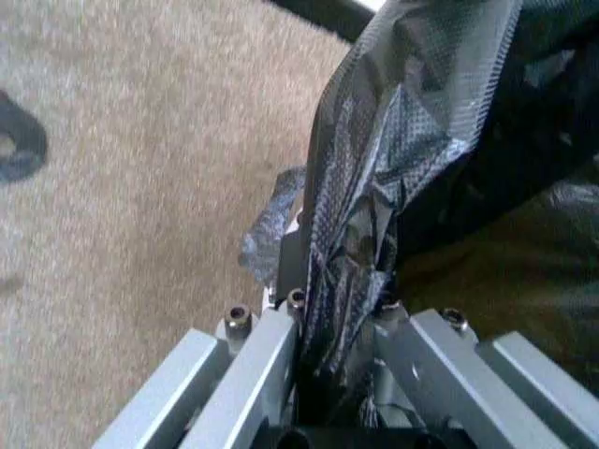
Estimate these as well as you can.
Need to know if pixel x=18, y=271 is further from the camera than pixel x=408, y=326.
Yep

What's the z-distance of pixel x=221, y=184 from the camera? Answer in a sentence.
That's 0.346 m.

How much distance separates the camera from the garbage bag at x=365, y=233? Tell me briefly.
Maybe 0.091 m.

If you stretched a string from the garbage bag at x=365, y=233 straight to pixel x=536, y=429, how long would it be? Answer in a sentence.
They're about 0.050 m apart.

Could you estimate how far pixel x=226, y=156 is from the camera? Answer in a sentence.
I'd estimate 0.354 m.

